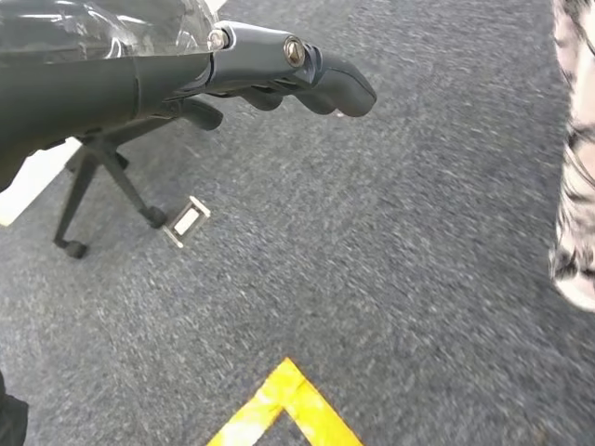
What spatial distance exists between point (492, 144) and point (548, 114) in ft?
0.213

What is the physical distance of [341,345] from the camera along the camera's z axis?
465mm

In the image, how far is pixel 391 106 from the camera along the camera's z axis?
55.5cm

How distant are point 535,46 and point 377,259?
0.324 meters

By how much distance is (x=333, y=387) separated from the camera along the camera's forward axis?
0.450 m

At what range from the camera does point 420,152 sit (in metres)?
0.511

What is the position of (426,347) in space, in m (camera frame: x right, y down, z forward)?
(0.133, 0.130, 0.425)

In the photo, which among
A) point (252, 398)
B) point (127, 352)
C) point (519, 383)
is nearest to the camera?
point (519, 383)

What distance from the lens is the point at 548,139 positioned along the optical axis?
1.482 ft

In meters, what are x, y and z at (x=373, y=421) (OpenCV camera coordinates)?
(0.077, 0.205, 0.419)

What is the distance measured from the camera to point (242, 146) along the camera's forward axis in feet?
2.152

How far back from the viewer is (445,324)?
0.425 metres

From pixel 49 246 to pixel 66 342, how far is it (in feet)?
0.798

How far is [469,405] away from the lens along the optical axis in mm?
389

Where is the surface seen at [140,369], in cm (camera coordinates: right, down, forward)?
(-23.6, 22.0, 58.8)

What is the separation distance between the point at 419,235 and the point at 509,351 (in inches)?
5.80

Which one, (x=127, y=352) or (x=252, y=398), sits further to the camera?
(x=127, y=352)

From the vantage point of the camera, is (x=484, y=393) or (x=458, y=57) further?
(x=458, y=57)

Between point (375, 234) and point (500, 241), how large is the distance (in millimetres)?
135

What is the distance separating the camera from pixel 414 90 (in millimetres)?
550

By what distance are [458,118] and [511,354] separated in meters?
0.280

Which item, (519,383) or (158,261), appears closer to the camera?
(519,383)

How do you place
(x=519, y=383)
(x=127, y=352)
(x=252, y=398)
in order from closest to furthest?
(x=519, y=383) < (x=252, y=398) < (x=127, y=352)
